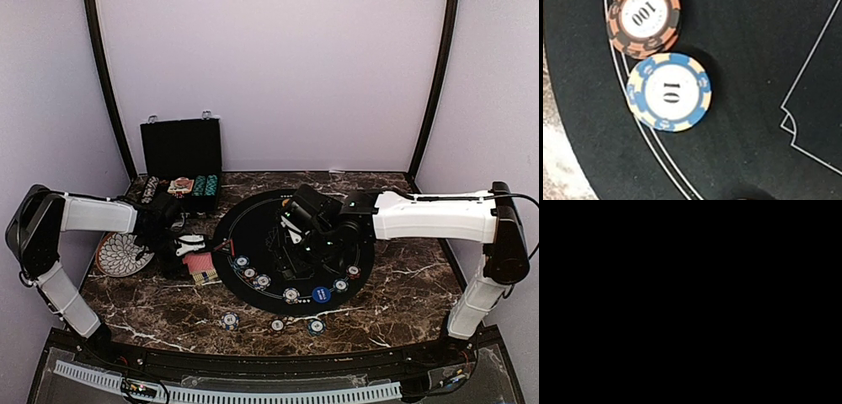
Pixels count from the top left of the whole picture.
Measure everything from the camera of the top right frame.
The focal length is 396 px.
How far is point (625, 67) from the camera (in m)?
0.22
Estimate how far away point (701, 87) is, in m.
0.20
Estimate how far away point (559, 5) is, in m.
0.23
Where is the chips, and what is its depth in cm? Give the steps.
Pixel: (668, 92)
Opposite edges: (626, 92), (712, 92)
Size in the image = 712 − 626 = 86 px
True size ≈ 4.6 cm
Distance = focal length × true size ÷ size in the image = 396 × 4.6 ÷ 86 = 21.2 cm
